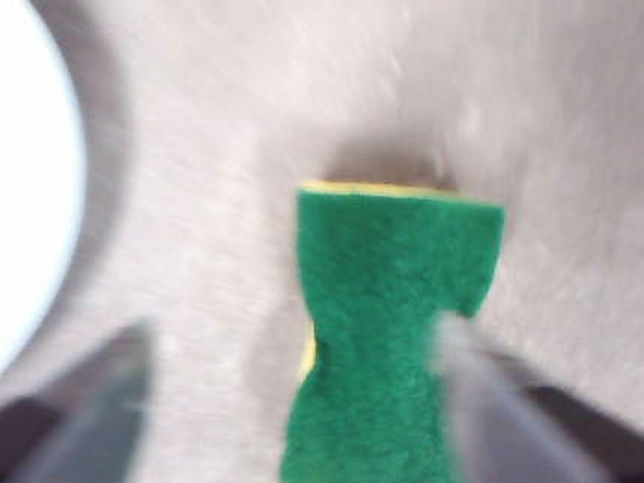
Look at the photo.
(1) Depth of the spot at column 319, row 68 from the viewer? Measure in cm. A rough figure will do.
Solution: Around 25 cm.
(2) Depth of the spot at column 417, row 255 from the viewer? Measure in cm. A rough figure will do.
Solution: Around 21 cm.
(3) Depth of the spot at column 164, row 289 from the viewer? Measure in cm. A rough figure will do.
Solution: Around 25 cm.
(4) Depth of the spot at column 142, row 364 from the viewer? Measure in cm. A rough figure will do.
Solution: Around 12 cm.
(5) Depth of the spot at column 492, row 419 from the viewer? Measure in cm. A rough figure will do.
Solution: Around 11 cm.
